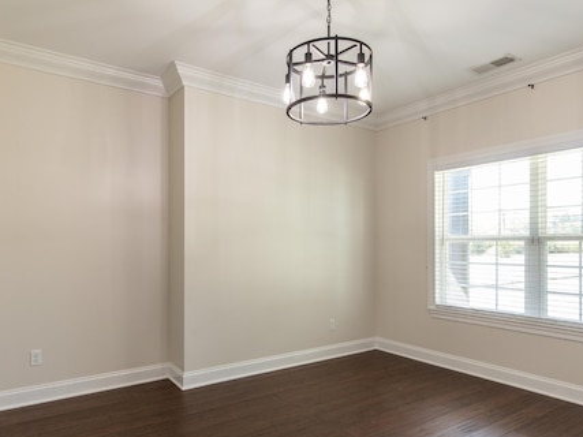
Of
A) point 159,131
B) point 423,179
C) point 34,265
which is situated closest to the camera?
point 34,265

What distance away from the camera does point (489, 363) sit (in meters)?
3.87

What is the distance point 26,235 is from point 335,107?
334 cm

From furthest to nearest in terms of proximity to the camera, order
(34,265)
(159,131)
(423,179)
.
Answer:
1. (423,179)
2. (159,131)
3. (34,265)

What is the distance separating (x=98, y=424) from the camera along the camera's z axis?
8.91 feet

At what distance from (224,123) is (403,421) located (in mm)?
3024

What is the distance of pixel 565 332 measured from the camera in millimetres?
3397

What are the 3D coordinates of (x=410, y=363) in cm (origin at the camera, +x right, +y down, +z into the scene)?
(132, 162, 433)

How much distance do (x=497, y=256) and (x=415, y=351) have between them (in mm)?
1424

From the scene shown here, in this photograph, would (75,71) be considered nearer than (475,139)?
Yes

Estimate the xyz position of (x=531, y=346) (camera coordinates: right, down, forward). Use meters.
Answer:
(2.17, 1.17, 3.60)

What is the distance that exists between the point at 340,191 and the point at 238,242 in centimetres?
154

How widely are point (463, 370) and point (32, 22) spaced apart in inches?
190

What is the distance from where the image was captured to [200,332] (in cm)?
357

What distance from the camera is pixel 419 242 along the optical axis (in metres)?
4.61

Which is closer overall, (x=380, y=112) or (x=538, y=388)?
(x=538, y=388)

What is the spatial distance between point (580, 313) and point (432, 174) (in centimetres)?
193

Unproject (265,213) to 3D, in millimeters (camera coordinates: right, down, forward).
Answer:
(-277, -41, 4111)

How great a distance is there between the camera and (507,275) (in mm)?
3859

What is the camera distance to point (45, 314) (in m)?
3.14

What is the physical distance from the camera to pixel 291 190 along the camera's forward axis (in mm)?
4343

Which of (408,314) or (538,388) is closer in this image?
(538,388)

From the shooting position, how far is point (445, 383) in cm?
372
